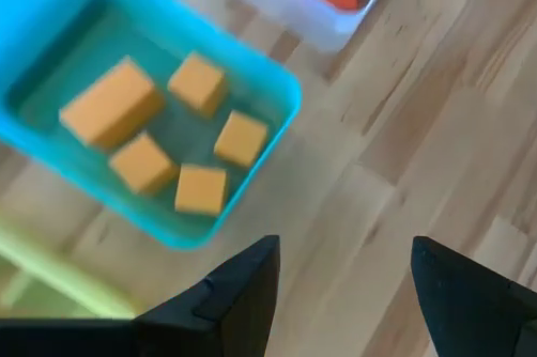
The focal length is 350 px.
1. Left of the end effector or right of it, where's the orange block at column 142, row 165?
left
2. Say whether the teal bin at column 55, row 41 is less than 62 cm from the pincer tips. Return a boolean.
true
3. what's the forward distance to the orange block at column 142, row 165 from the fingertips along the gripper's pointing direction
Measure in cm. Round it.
roughly 13 cm
